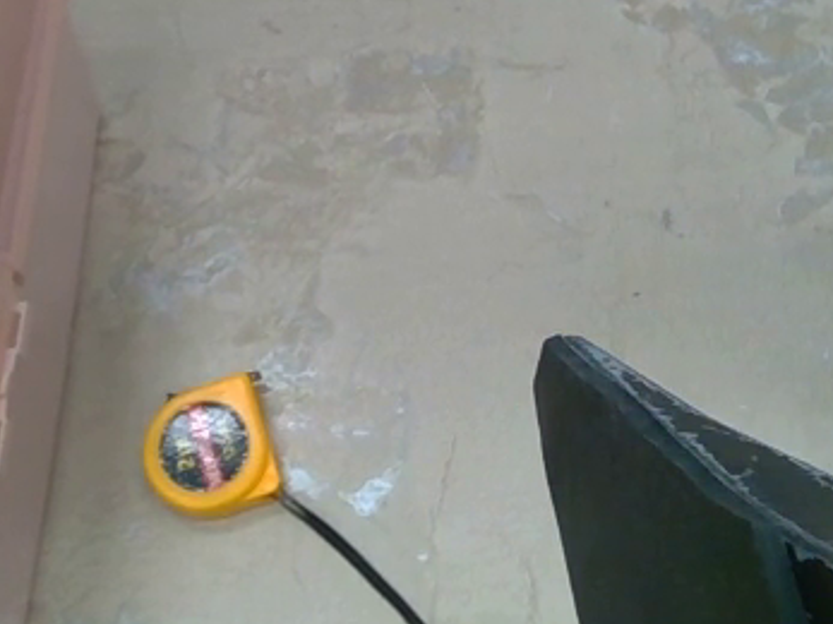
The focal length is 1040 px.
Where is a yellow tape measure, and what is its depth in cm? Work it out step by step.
Pixel: (210, 452)
Edge pixels: (193, 389), (222, 515)
Size in pixels = sqrt((222 - 193)^2 + (515 - 389)^2) = 129 px
Physical size: about 5.6 cm
Depth = focal length * physical size / size in pixels = 1040 * 5.6 / 129 = 45.1 cm
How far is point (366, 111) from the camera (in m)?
0.555
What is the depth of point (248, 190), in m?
0.541
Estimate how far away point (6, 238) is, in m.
0.407
